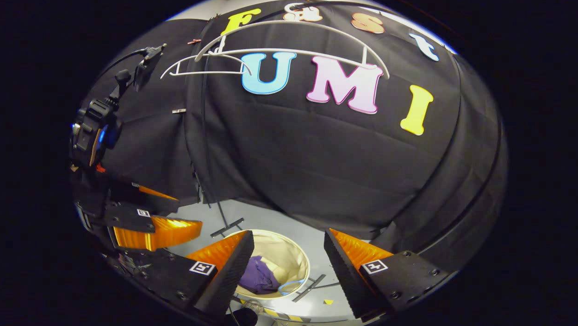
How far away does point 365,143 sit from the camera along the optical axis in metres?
0.69

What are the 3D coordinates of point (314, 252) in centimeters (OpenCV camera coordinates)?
(20.2, 78.4, 94.3)

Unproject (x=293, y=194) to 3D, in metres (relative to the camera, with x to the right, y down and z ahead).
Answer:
(0.030, 0.255, 1.023)

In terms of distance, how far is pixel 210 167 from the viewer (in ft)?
3.35

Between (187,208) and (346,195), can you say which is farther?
(187,208)

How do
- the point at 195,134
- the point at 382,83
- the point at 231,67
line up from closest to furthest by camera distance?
the point at 382,83 < the point at 231,67 < the point at 195,134

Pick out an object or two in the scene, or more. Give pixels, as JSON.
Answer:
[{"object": "white hanger", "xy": [291, 47]}, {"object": "hamper", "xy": [287, 248]}, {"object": "garment", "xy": [259, 276]}]

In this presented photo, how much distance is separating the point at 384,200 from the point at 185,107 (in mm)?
1513

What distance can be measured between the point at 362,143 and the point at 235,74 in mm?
845

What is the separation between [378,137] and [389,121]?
0.363ft

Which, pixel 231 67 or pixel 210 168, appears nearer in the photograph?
pixel 231 67

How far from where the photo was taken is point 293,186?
3.209ft

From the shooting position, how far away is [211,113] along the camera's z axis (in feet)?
2.70

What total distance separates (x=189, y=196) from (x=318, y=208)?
1179 millimetres

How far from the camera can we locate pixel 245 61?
624 mm

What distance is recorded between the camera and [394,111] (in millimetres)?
554

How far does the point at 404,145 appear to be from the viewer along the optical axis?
2.002ft

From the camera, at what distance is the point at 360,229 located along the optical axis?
1019mm
